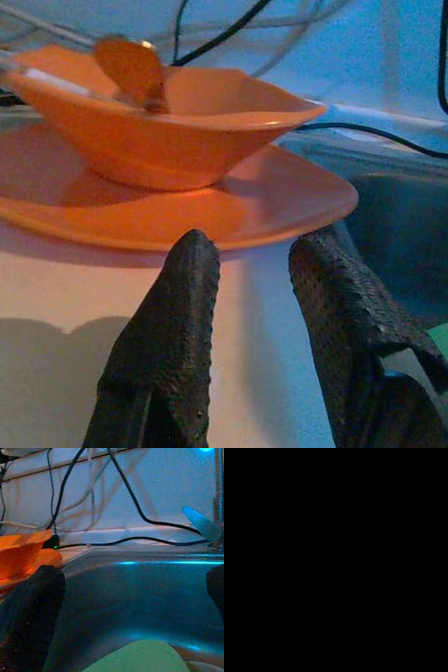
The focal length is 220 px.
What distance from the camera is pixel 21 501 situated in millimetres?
631

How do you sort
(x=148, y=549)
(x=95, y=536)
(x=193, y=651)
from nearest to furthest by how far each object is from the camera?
(x=193, y=651)
(x=148, y=549)
(x=95, y=536)

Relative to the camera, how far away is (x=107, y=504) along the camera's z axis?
0.497m

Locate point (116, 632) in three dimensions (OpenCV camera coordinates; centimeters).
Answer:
(0.9, 14.0, 42.2)

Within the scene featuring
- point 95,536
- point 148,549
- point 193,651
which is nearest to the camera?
point 193,651

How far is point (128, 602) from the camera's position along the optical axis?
1.372ft

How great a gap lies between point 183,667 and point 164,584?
0.478 ft

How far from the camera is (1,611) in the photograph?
2.62 inches

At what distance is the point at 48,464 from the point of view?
51.1 cm

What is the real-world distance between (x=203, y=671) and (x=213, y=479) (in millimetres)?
296

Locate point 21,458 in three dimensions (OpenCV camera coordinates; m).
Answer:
(-0.227, -0.256, 0.557)

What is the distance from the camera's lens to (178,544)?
0.420 meters

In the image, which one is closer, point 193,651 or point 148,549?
point 193,651

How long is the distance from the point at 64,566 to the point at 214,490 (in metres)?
0.305

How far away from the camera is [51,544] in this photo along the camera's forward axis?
57.8cm

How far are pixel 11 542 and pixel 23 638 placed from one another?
0.472m

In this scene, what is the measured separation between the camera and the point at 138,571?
398 millimetres

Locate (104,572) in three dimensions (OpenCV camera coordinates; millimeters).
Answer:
(-13, 22, 413)

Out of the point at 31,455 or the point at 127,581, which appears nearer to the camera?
the point at 127,581

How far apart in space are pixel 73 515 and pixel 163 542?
248mm

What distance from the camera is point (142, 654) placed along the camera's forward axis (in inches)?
12.49

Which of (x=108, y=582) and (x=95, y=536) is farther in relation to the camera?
(x=95, y=536)

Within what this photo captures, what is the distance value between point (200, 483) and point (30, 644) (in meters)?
0.390
